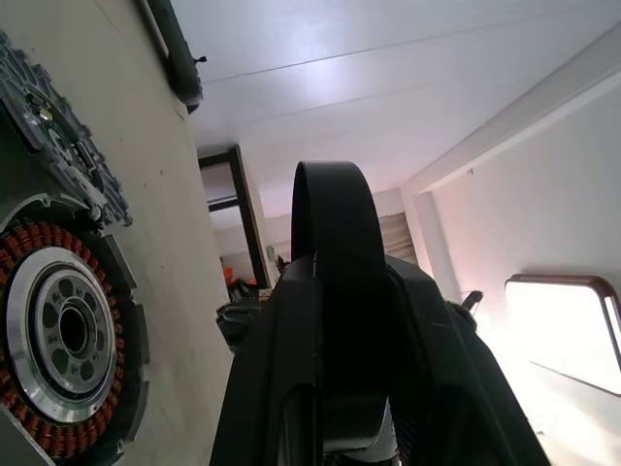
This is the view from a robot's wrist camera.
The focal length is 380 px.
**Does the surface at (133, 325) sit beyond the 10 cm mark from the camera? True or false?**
True

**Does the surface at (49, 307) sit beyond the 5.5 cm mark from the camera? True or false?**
True

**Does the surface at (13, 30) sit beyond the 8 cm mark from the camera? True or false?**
True

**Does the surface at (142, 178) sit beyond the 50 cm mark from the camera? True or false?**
False

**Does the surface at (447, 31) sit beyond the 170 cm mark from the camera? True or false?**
False

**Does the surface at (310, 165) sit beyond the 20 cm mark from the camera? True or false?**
False

